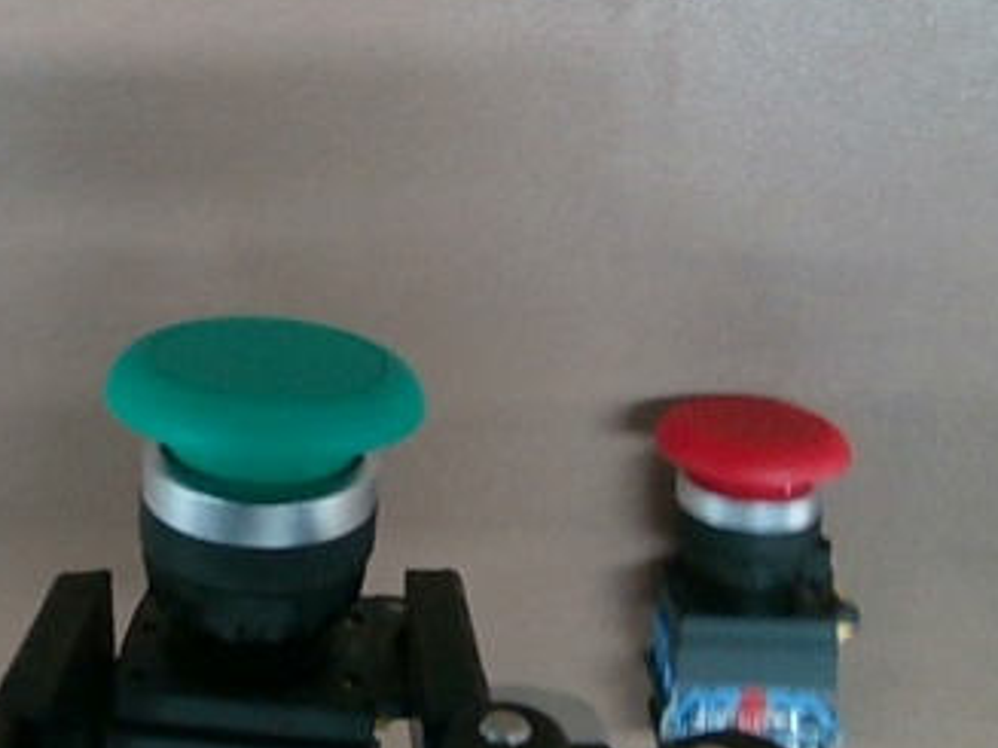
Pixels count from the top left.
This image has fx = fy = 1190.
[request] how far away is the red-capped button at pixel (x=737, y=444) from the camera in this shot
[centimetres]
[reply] Around 23.6 cm.
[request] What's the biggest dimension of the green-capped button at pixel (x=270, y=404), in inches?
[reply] It's about 1.5 in long.
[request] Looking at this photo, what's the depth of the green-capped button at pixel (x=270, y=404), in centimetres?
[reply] The camera is 13.8 cm from the green-capped button at pixel (x=270, y=404).
